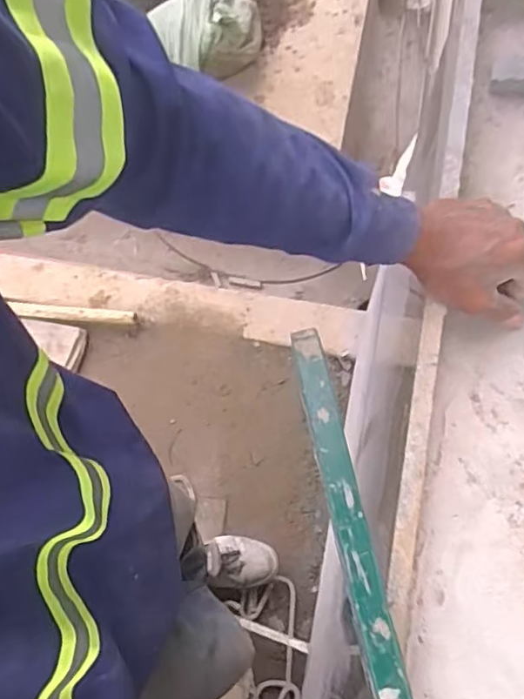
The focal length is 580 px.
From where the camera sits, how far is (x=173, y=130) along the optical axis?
0.368m

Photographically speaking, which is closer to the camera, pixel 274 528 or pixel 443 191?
pixel 443 191

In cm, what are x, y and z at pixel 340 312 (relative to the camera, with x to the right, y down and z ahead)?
(20.5, -8.8, 150.4)

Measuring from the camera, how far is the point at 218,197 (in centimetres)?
40.8

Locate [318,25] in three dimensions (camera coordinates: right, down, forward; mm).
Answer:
(176, -977, 1908)

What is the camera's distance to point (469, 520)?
46.0 cm

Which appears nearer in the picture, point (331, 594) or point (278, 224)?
point (278, 224)

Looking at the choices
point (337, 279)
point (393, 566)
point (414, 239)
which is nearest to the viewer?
point (393, 566)

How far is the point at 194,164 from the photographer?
1.267 ft

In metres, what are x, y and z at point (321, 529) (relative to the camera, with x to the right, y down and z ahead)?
(0.149, 0.449, 1.383)

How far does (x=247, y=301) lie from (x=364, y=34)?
99.9cm

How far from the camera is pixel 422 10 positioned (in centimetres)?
212.4

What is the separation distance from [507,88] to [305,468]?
0.956 meters

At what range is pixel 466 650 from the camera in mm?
424

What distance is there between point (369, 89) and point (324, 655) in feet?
5.409

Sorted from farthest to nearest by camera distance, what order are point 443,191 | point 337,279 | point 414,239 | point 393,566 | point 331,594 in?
point 337,279, point 331,594, point 443,191, point 414,239, point 393,566

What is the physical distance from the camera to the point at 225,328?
1531mm

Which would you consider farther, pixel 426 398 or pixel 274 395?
pixel 274 395

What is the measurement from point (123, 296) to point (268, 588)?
0.834 meters

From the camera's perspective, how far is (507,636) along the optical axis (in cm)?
42.5

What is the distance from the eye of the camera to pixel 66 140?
0.924 feet

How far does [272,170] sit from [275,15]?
177.0cm

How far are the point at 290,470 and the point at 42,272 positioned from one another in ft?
2.830
